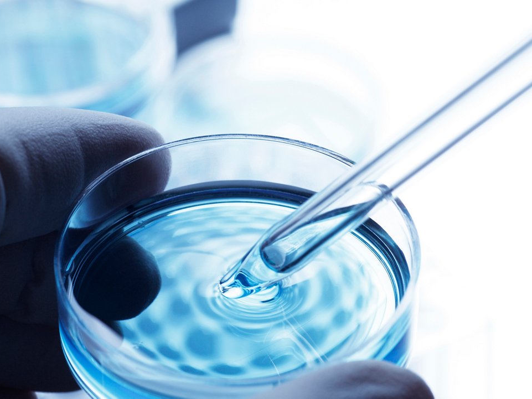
Camera-to-petri dish rim @ (247, 381) range? Tell me briefly. Answer: 0.148 m or so.
How far is the point at (60, 200) from me, looking through this camera? Tell me briefly. Answer: About 0.190 m.
What depth would a depth sensor at the camera report for the point at (275, 301)? Tell me briefly. Answer: Maybe 0.173 m.
